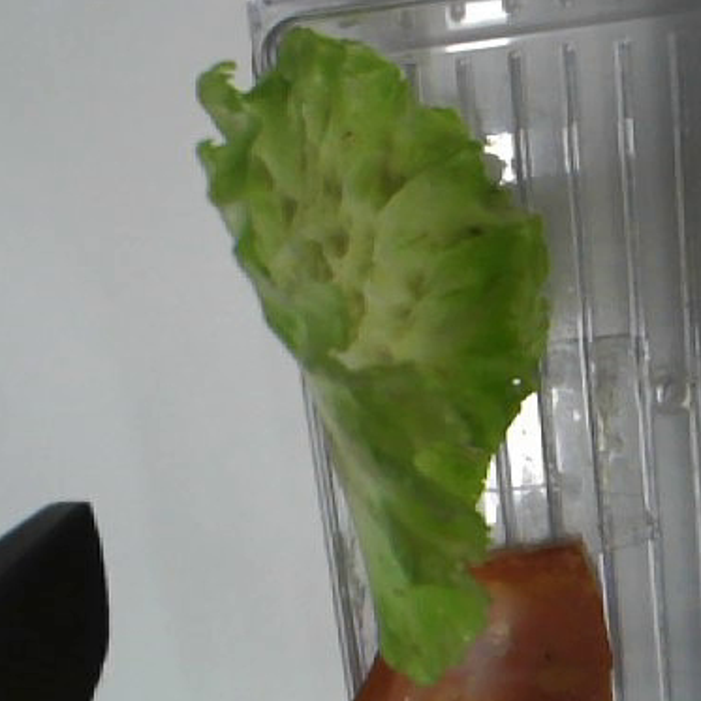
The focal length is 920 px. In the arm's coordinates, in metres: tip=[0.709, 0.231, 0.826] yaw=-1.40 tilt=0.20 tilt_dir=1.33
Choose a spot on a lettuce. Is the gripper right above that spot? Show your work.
Lettuce: pixel (397, 267)
Going straight down, the gripper lands at: (423, 520)
Offset right in the image ~ -0.016 m
Offset up in the image ~ 0.021 m
Image right, in the arm's axes = (cos(yaw), sin(yaw)) = (cos(-1.40), sin(-1.40)) = (0.170, -0.985)
Image up, in the arm's axes = (-sin(yaw), cos(yaw)) = (0.985, 0.170)
Move = offset right * image right + offset up * image up = -0.016 * (0.170, -0.985) + 0.021 * (0.985, 0.170) = (0.018, 0.019) m
New position = tip + move = (0.709, 0.231) + (0.018, 0.019) = (0.727, 0.250) m
Length of the move = sqrt(0.018**2 + 0.019**2) = 0.026 m
Lined up (within 0.02 m)? 0.026 >= 0.02, so no
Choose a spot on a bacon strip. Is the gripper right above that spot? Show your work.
Bacon strip: pixel (538, 668)
Going straight down, the gripper lands at: (423, 520)
Offset right in the image ~ 0.017 m
Offset up in the image ~ -0.076 m
Image right, in the arm's axes = (cos(yaw), sin(yaw)) = (cos(-1.40), sin(-1.40)) = (0.170, -0.985)
Image up, in the arm's axes = (-sin(yaw), cos(yaw)) = (0.985, 0.170)
Move = offset right * image right + offset up * image up = 0.017 * (0.170, -0.985) + (-0.076) * (0.985, 0.170) = (-0.072, -0.030) m
New position = tip + move = (0.709, 0.231) + (-0.072, -0.030) = (0.637, 0.201) m
Length of the move = sqrt((-0.072)**2 + (-0.030)**2) = 0.078 m
Lined up (within 0.02 m)? 0.078 >= 0.02, so no
